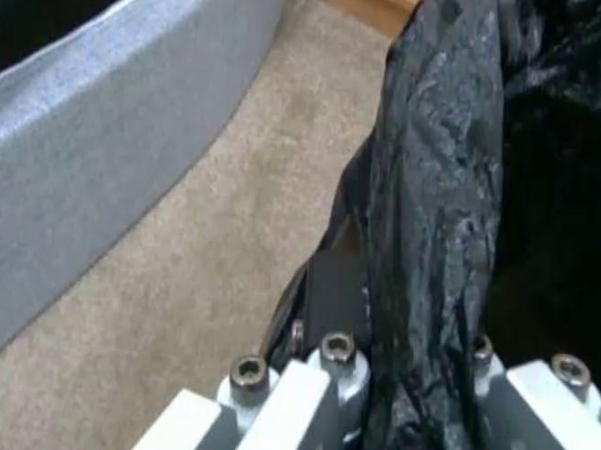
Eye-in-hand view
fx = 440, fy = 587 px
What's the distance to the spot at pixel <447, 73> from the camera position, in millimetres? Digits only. 118
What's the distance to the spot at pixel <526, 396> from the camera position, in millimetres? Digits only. 79
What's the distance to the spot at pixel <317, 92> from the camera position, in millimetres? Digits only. 708
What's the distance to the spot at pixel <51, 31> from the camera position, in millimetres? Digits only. 404
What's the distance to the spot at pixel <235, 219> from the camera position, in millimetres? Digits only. 574
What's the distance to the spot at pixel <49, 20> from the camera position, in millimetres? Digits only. 400
